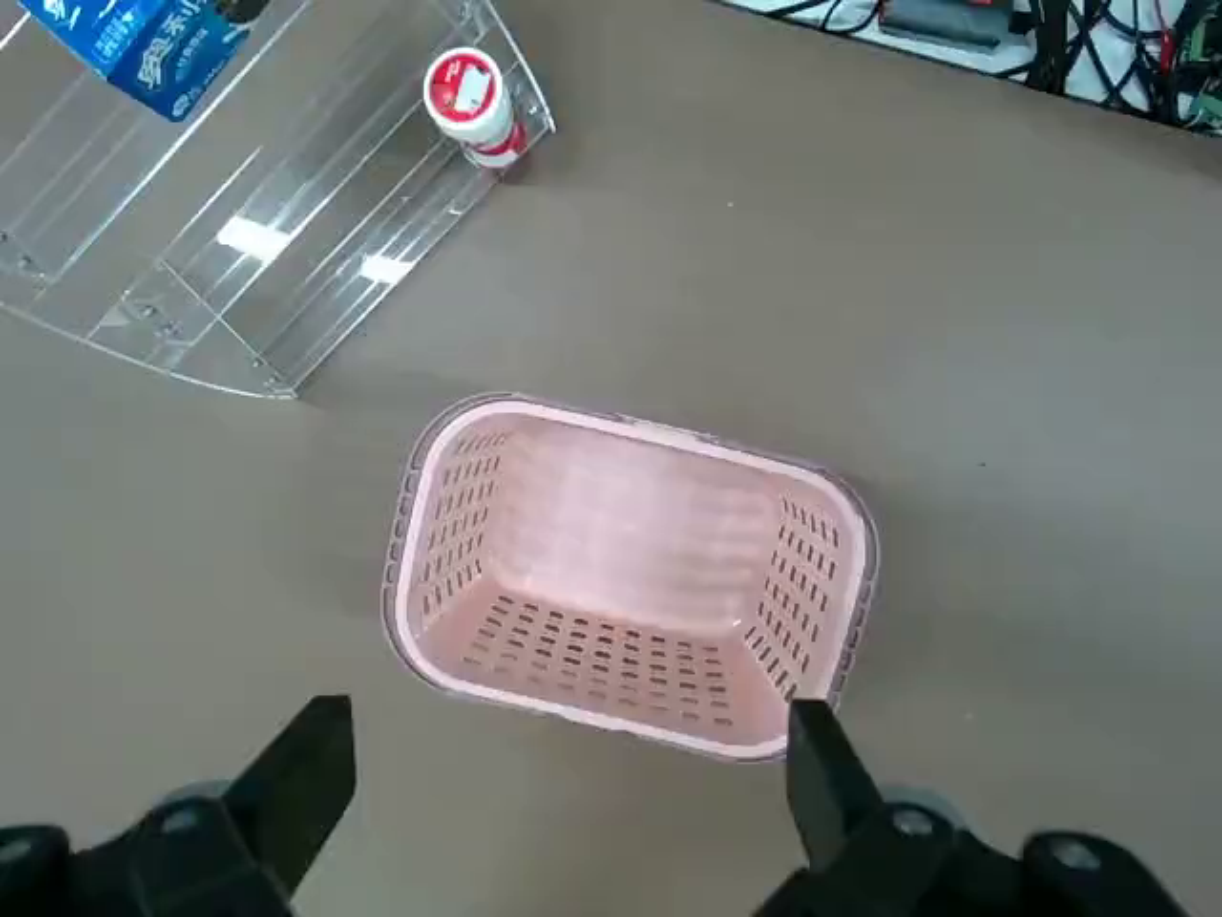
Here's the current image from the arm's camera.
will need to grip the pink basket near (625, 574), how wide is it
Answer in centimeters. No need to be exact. 20 cm
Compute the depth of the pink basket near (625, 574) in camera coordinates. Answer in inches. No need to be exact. 25 in
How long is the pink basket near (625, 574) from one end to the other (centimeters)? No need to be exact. 30 cm
